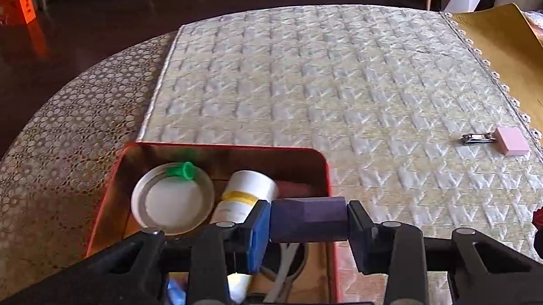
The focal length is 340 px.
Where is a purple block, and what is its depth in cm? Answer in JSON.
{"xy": [310, 219], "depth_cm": 13.9}
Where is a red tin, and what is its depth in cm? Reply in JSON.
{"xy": [222, 147], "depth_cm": 28.1}
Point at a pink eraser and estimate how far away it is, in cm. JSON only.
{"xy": [510, 141], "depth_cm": 38.4}
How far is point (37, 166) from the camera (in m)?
0.317
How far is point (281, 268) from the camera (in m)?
0.240
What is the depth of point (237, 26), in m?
0.537
